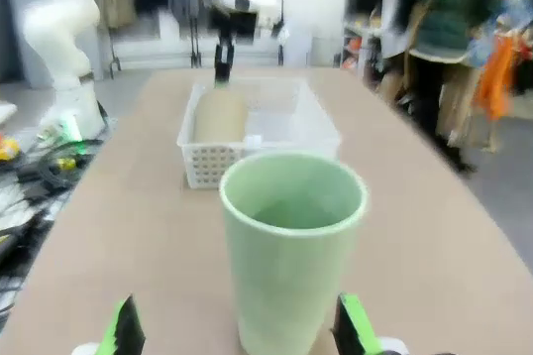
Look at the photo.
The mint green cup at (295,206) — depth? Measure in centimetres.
roughly 25.6 cm

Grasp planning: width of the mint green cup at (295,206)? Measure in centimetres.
roughly 7.3 cm

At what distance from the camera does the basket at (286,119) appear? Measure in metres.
roughly 0.679 m

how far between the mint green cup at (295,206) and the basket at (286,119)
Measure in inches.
roughly 17.8 in

